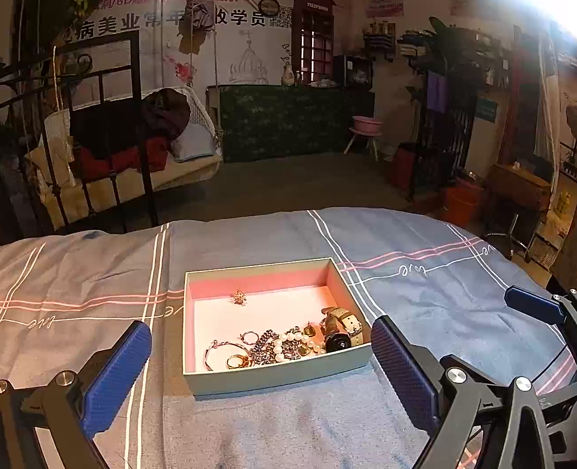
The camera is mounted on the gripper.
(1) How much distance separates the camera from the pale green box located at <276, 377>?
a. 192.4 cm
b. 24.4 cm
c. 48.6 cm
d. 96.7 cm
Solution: b
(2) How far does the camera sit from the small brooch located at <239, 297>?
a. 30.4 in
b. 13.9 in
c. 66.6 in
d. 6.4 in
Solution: b
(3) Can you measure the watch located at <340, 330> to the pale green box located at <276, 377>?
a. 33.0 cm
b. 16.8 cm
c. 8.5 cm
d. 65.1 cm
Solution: c
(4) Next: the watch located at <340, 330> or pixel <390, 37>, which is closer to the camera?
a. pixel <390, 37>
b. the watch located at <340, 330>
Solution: b
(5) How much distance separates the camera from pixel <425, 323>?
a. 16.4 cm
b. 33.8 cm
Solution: b
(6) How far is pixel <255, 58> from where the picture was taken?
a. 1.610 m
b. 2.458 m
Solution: b
